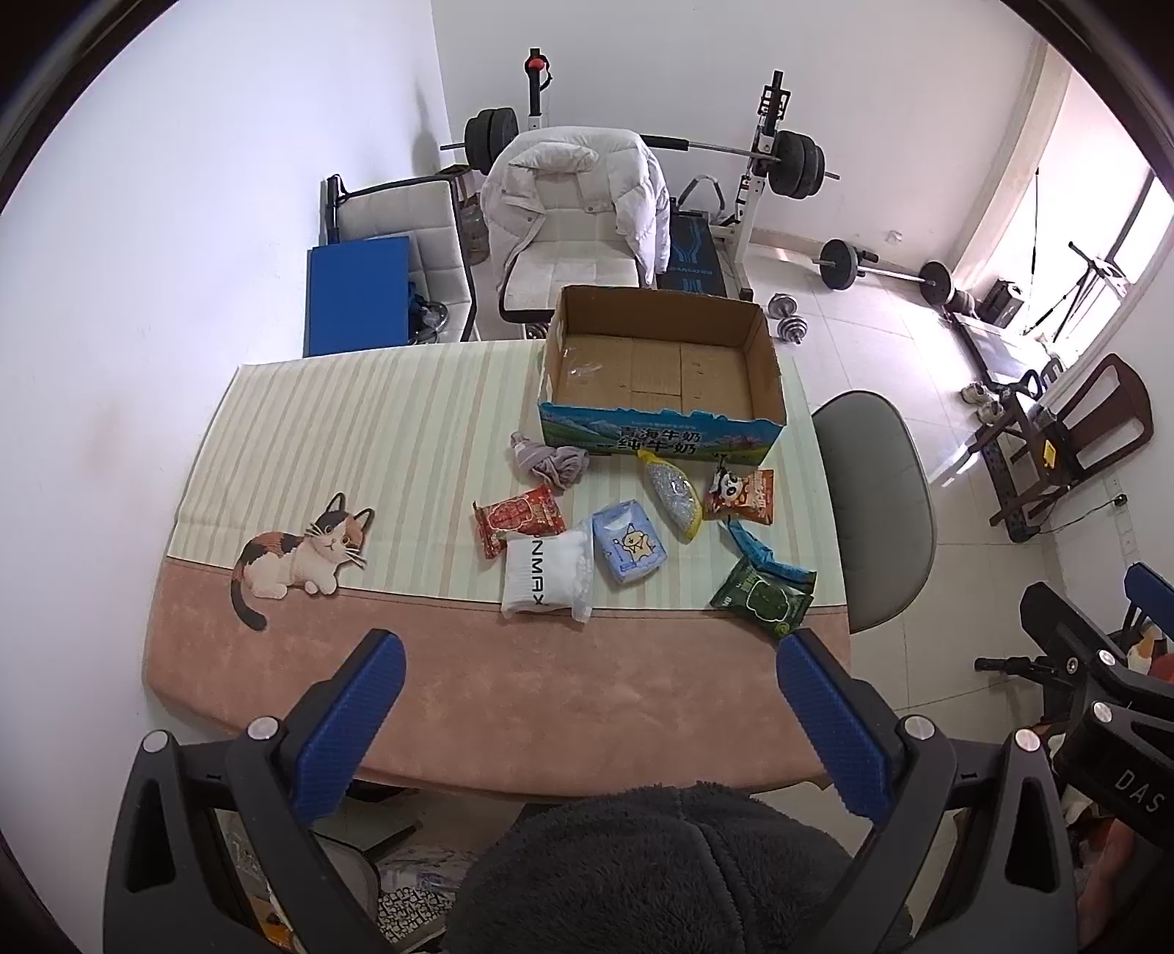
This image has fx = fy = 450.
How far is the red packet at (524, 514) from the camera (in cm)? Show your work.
True span ≈ 11.4 cm
Edges: (477, 533), (556, 502)
Span in the image = √((556 − 477)² + (533 − 502)²) = 85 px
Distance = focal length × true span / span in the image = 450 × 11.4 / 85 = 60.4 cm
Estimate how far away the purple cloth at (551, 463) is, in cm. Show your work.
True span ≈ 10.3 cm
Edges: (515, 454), (582, 472)
Span in the image = √((582 − 515)² + (472 − 454)²) = 69 px
Distance = focal length × true span / span in the image = 450 × 10.3 / 69 = 67.2 cm
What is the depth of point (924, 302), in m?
1.975
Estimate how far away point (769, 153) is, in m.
1.366
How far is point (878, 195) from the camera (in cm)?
162.7
